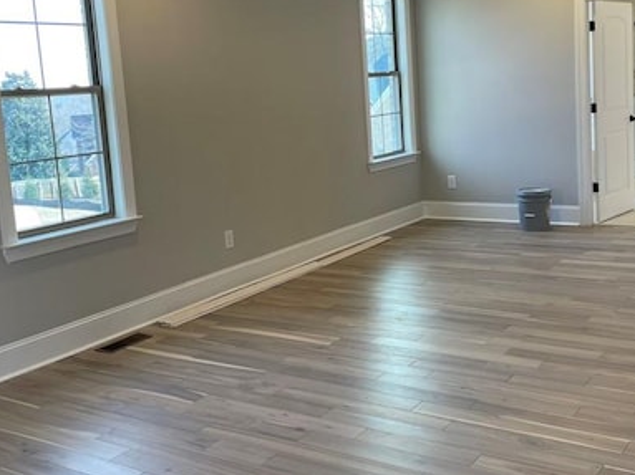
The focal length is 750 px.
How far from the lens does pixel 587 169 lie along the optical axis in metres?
6.54

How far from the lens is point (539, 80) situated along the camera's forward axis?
658 cm

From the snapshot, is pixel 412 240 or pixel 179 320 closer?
pixel 179 320

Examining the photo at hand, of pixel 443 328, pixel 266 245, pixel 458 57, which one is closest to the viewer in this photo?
pixel 443 328

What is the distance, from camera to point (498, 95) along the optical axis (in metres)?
6.83

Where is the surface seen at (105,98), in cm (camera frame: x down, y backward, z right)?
(-82, -439, -124)

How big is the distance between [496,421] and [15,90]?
2.89 metres

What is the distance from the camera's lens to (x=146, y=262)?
15.5ft

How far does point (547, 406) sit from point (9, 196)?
2.79 meters

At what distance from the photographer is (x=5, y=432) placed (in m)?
3.36

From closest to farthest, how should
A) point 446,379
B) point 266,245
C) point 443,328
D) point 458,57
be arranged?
point 446,379, point 443,328, point 266,245, point 458,57

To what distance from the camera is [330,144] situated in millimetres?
6234

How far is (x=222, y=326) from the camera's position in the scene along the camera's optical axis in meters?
4.59

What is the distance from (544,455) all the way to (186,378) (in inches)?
71.2

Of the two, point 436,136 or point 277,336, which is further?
point 436,136

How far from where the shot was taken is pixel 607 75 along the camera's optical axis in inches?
259

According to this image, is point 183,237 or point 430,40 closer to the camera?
point 183,237

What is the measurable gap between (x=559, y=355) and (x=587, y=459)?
1041 millimetres

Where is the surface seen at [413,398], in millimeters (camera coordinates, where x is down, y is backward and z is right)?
(712, -3401, 430)

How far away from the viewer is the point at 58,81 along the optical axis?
13.7 ft

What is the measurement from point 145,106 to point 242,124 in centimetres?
90

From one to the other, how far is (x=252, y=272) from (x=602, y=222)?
329cm

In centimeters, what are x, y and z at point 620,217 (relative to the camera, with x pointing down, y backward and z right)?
(-19, -691, 283)
